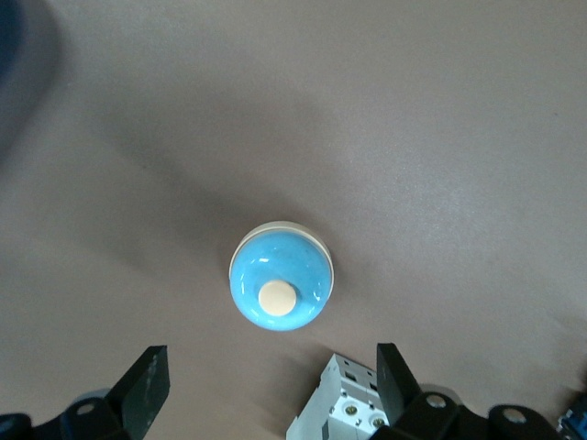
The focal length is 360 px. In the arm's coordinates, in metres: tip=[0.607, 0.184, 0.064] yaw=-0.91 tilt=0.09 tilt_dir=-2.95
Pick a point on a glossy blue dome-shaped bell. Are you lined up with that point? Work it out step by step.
Glossy blue dome-shaped bell: at (282, 272)
Going straight down, the gripper lands at: (277, 320)
Offset right in the picture ≈ 0.003 m
Offset up in the picture ≈ 0.028 m
Picture right, in the arm's axes = (cos(yaw), sin(yaw)) = (cos(-0.91), sin(-0.91)) = (0.614, -0.790)
Picture up, in the arm's axes = (-sin(yaw), cos(yaw)) = (0.790, 0.614)
Move = offset right * picture right + offset up * picture up = 0.003 * (0.614, -0.790) + 0.028 * (0.790, 0.614) = (0.024, 0.015) m
Target = tip + move = (0.607, 0.184) + (0.024, 0.015) = (0.631, 0.199) m
Length of the move = sqrt(0.024^2 + 0.015^2) = 0.028 m
Lined up (within 0.02 m)? 0.028 >= 0.02, so no
